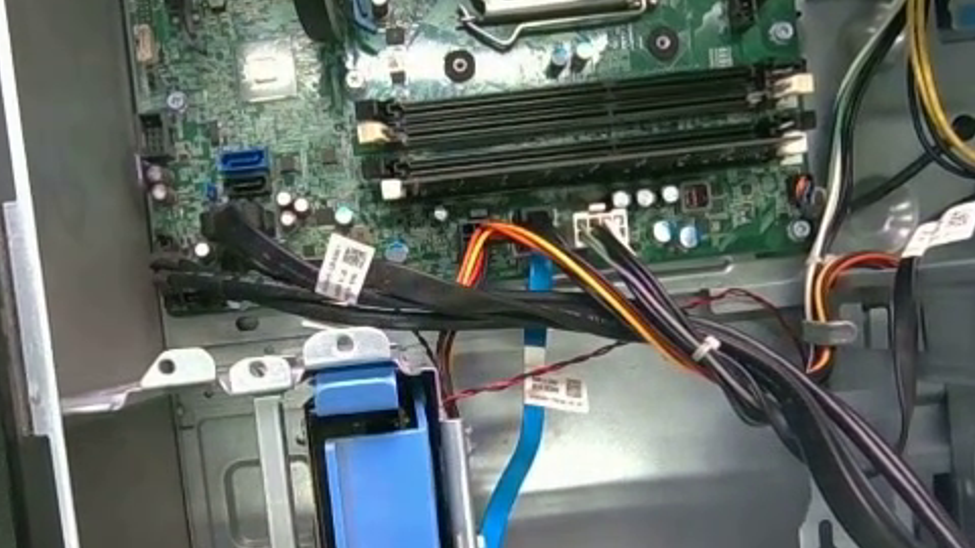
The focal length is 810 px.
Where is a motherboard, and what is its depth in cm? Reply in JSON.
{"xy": [386, 57], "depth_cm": 29.6}
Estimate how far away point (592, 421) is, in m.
0.321
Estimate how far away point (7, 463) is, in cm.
14.8
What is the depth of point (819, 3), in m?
0.302
